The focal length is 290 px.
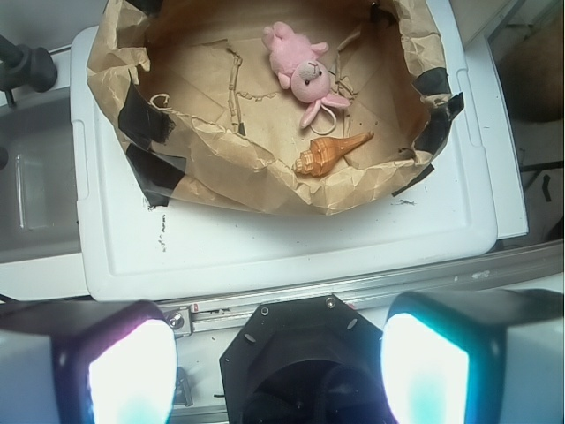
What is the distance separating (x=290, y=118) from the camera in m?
0.29

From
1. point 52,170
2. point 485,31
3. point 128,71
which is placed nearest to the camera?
point 128,71

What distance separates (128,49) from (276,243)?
7.88 inches

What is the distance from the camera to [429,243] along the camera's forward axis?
282 millimetres

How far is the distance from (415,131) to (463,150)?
6.6 centimetres

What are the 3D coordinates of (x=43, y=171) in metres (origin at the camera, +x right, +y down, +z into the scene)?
(-0.269, -0.053, 0.330)

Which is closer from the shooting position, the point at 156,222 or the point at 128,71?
the point at 128,71

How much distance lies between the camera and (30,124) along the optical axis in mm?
324

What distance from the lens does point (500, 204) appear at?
28.2 cm

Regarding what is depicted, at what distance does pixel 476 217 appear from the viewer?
282 millimetres

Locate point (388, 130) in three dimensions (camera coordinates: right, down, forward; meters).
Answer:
(0.120, -0.085, 0.286)

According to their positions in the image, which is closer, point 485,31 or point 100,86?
point 100,86

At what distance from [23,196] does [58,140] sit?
3.21 inches

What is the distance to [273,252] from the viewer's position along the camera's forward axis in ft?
0.94

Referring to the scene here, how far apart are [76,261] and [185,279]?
124 millimetres

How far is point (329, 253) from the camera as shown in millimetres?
284

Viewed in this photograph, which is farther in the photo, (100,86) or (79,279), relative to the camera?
(79,279)

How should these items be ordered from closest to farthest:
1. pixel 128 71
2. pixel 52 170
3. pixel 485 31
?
pixel 128 71 → pixel 485 31 → pixel 52 170

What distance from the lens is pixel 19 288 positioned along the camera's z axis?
30.1cm

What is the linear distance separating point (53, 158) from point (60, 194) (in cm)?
4.5

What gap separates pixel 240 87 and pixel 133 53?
4.68 inches

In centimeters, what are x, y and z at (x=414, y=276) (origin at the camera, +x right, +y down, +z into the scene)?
(14.3, 6.0, 28.1)

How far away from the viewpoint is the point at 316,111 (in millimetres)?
278
